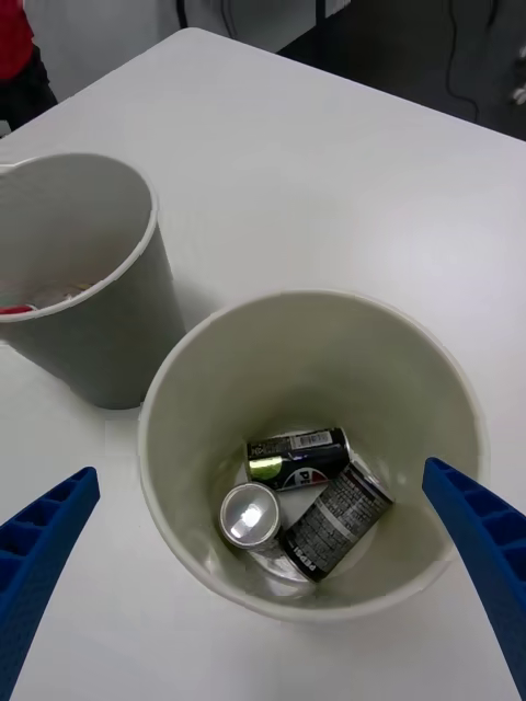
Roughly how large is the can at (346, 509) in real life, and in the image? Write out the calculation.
Physical size: about 10.0 cm
Opposite edges: (295, 565), (375, 479)
Size in the image = sqrt((375 - 295)^2 + (565 - 479)^2) = 117 px
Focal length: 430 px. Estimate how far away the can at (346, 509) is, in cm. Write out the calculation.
Depth = focal length * physical size / size in the image = 430 * 10.0 / 117 = 36.8 cm
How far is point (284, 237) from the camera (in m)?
0.642
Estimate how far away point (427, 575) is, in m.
0.213
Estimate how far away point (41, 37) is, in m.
1.628
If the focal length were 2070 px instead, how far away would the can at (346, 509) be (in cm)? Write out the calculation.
Depth = focal length * physical size / size in the image = 2070 * 10.0 / 117 = 176.9 cm
